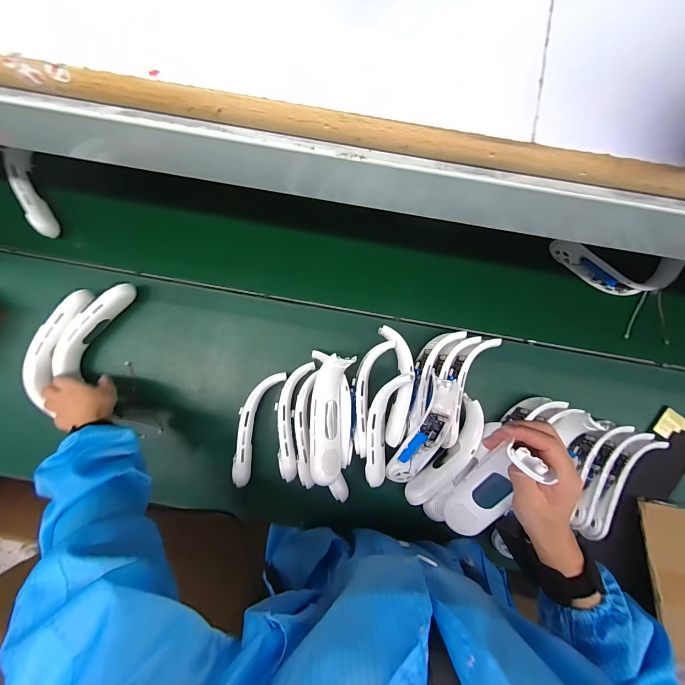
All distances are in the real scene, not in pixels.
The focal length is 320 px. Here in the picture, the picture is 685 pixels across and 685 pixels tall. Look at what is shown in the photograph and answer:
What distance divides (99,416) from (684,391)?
1349 mm

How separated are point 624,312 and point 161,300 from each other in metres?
0.837

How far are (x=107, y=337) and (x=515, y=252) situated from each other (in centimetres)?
78.9

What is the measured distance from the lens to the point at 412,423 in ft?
1.690

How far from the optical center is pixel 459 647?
0.220m

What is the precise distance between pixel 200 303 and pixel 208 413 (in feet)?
0.650

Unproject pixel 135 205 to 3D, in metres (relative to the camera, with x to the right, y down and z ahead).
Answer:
(-0.424, -0.280, 0.648)

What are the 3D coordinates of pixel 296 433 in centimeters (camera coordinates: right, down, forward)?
(-7.4, 14.7, 51.1)

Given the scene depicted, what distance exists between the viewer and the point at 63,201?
0.593 m

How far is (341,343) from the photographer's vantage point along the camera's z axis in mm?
573

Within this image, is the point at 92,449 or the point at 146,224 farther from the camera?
the point at 146,224

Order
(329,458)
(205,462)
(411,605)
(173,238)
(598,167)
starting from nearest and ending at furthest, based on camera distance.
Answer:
1. (598,167)
2. (411,605)
3. (329,458)
4. (205,462)
5. (173,238)

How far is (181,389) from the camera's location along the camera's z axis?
0.564 meters

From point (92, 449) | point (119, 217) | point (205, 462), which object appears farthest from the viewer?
point (119, 217)

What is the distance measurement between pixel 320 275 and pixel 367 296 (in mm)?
147

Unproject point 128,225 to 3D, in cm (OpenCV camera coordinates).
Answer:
(-45.4, -24.8, 66.9)

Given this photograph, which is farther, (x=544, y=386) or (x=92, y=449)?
(x=544, y=386)

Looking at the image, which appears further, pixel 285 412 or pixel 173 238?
pixel 173 238

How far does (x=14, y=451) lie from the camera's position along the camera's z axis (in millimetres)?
683

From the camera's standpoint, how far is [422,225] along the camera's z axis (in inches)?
29.69

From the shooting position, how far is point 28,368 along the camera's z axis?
51.7 centimetres

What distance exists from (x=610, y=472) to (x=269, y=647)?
1.822ft

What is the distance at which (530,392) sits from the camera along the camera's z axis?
0.572 meters
